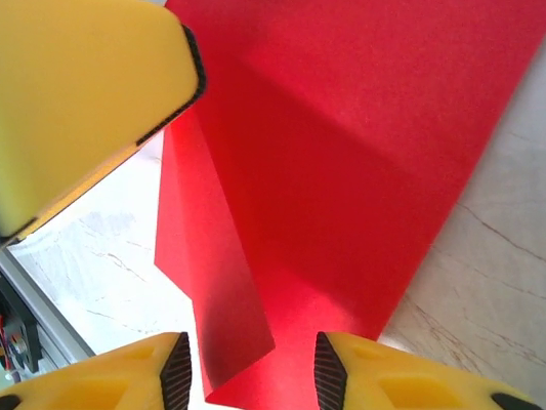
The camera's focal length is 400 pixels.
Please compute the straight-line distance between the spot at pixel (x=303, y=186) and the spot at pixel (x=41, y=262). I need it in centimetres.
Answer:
25.6
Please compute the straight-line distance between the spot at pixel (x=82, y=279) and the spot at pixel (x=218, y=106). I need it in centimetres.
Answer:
17.2
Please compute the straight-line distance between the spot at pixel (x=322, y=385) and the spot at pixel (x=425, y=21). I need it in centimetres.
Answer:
7.5
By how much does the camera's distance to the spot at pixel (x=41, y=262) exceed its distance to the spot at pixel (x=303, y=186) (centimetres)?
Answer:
17.9
